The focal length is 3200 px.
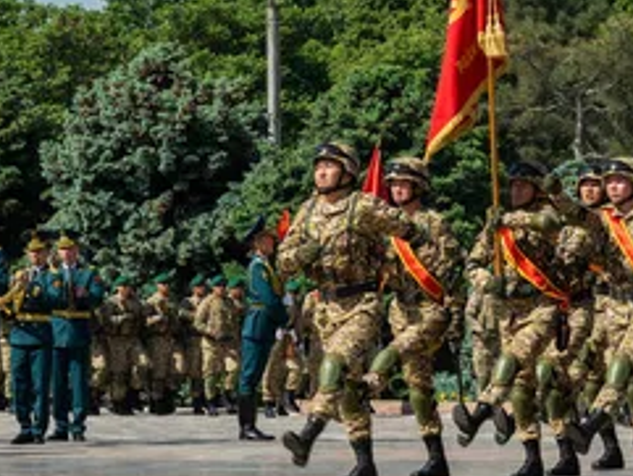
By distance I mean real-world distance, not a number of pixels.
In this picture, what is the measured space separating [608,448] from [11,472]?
13.8ft

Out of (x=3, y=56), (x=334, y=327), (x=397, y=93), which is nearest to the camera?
(x=334, y=327)

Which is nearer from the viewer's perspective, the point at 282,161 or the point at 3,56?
the point at 282,161

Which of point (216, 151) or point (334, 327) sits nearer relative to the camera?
point (334, 327)

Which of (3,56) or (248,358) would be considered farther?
(3,56)

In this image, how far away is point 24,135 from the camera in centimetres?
6492

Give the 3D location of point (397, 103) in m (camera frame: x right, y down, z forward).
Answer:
(1.22, -2.01, 47.96)

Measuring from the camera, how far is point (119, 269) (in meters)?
51.9

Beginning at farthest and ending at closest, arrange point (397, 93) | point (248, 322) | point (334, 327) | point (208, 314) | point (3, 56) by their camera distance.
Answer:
point (3, 56), point (397, 93), point (208, 314), point (248, 322), point (334, 327)

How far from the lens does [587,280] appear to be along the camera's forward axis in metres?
20.6

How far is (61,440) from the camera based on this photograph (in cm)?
2842

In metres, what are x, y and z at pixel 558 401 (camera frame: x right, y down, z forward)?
(1.55, 1.05, 20.53)

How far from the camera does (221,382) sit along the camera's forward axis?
41305mm

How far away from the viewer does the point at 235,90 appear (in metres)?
53.7

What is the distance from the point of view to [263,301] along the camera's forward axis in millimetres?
28904

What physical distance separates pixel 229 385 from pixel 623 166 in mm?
20351

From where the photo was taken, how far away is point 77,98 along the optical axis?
179 feet

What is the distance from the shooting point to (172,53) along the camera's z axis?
53.8 m

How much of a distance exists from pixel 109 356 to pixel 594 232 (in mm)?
21634

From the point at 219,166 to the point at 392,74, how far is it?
17.0ft

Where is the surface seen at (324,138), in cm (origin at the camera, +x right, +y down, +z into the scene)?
(12, -148, 4748)

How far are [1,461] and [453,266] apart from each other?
5.72 metres

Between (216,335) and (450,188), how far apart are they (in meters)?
7.87
